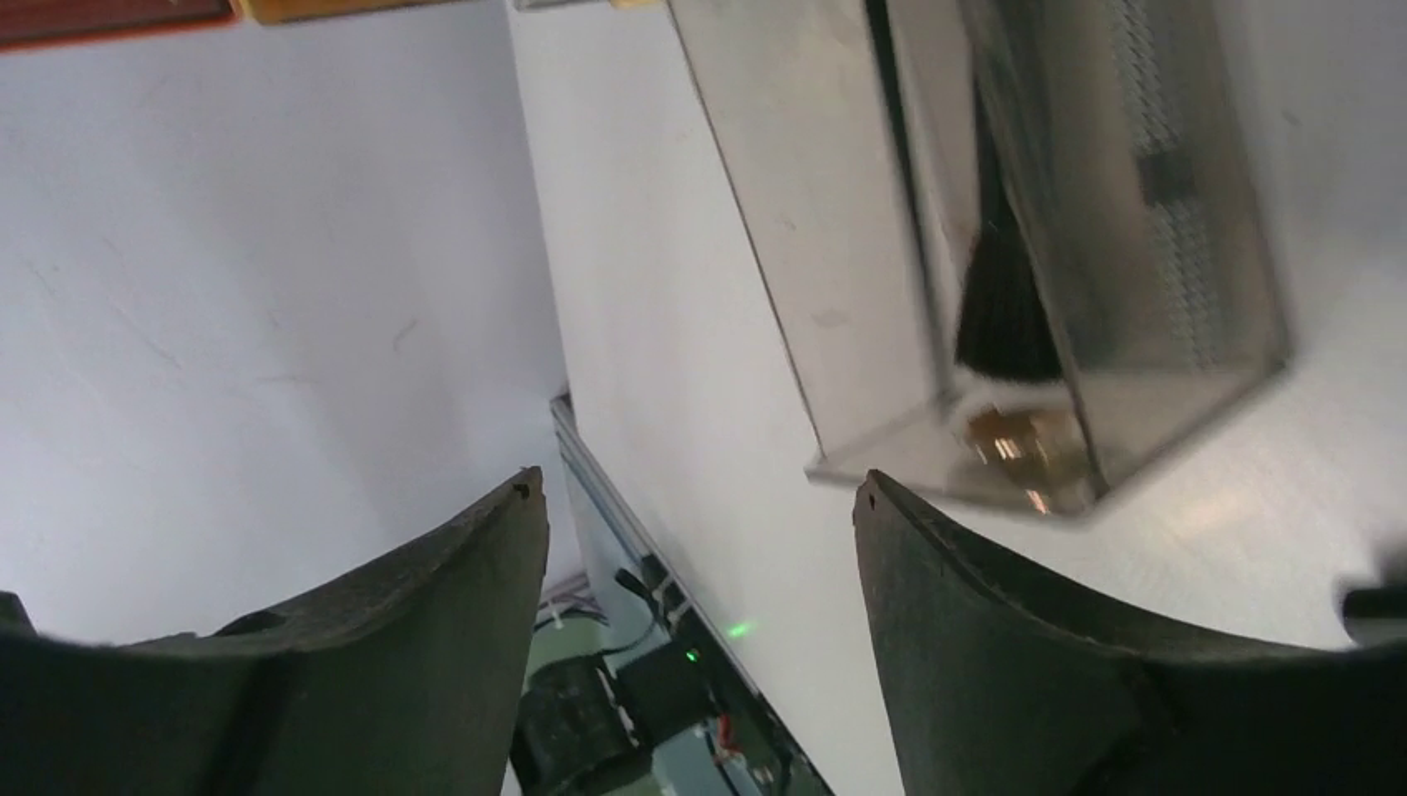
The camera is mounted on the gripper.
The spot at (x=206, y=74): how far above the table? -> 6.9 in
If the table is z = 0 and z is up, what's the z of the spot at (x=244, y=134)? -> 6.6 in
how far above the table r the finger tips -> 3.9 in
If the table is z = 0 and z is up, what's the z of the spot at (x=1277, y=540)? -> 0.0 in
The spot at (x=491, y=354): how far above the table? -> 1.9 in
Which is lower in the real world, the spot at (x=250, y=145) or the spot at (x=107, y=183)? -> the spot at (x=250, y=145)
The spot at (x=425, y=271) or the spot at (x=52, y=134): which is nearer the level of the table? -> the spot at (x=425, y=271)
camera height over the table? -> 5.9 in
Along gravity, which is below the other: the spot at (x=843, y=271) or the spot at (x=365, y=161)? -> the spot at (x=843, y=271)
